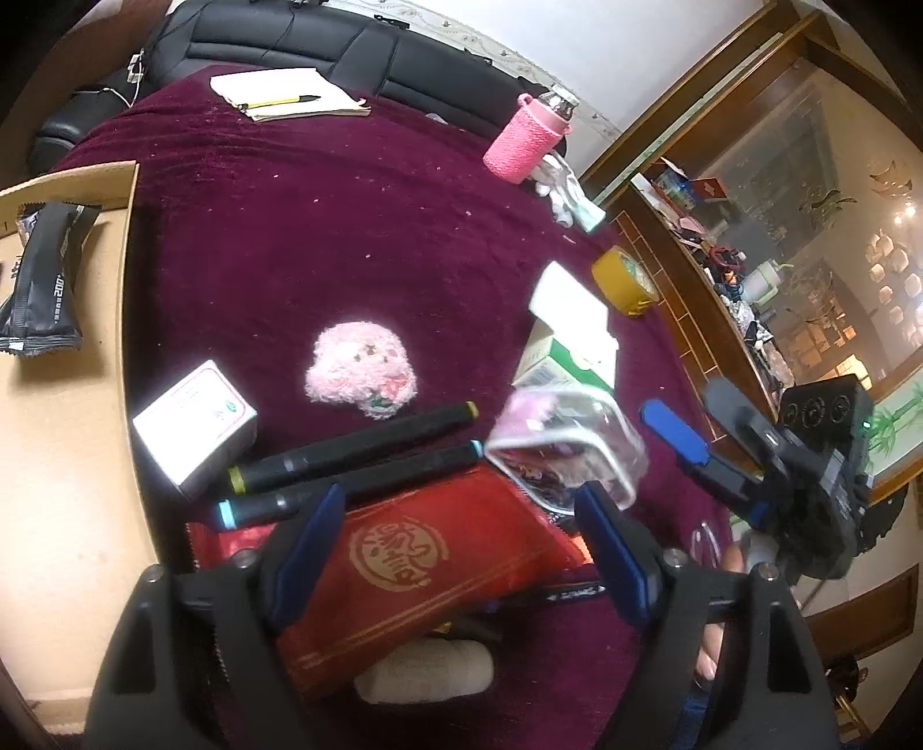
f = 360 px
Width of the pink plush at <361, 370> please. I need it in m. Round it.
Around 0.06 m.
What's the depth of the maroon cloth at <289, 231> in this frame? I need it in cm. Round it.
Around 22 cm.
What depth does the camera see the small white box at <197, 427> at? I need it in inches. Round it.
Around 4 in.
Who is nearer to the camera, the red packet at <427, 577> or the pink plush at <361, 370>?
The red packet.
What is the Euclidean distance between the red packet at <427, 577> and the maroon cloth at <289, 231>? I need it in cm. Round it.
Around 24 cm.
